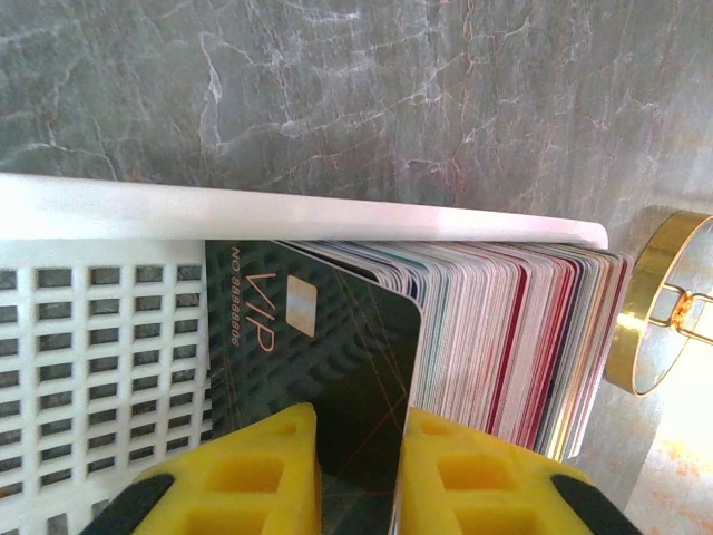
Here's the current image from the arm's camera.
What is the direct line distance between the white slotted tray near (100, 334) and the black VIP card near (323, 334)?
57mm.
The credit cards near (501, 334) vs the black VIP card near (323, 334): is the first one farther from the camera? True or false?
True.
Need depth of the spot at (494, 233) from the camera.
119mm.
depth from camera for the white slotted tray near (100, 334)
102mm.
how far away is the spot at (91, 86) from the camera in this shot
89mm.
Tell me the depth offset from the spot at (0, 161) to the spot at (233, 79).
22mm.
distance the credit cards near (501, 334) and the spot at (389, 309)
47mm.
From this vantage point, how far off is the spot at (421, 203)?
158mm.
